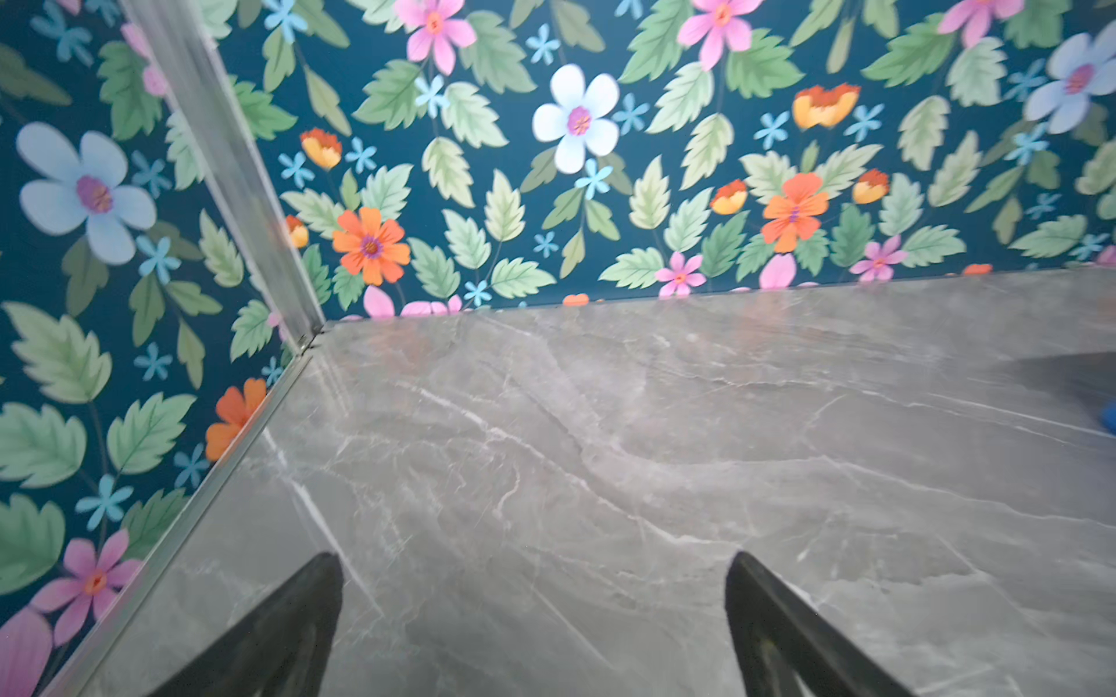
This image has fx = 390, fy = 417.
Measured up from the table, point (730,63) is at 21.9 centimeters.
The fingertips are 13.9 centimeters off the table.
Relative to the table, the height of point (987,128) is 14.6 centimeters.
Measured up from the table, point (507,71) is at 22.7 centimeters.
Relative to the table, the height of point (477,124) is 18.8 centimeters.
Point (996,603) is 0.0 centimeters above the table.
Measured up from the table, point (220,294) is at 8.4 centimeters.
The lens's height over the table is 23.4 centimeters.
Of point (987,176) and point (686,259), point (686,259) is lower.
